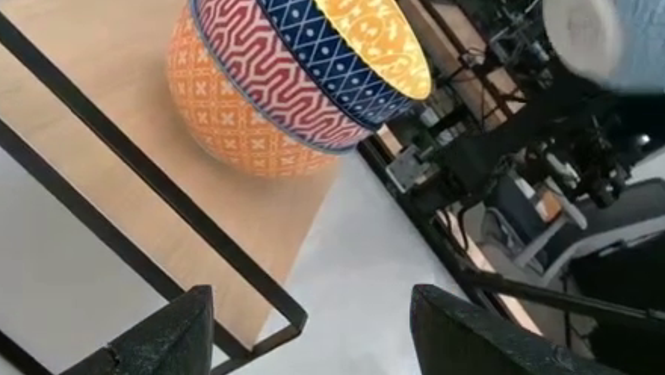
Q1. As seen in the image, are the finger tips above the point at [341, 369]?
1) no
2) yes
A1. 2

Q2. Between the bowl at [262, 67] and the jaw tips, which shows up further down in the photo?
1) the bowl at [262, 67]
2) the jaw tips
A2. 2

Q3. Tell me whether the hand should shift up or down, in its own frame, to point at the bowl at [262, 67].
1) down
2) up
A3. 2

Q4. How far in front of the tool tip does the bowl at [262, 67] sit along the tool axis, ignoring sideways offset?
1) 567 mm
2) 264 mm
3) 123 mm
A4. 3

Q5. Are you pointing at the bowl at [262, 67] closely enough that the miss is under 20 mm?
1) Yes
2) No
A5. 2

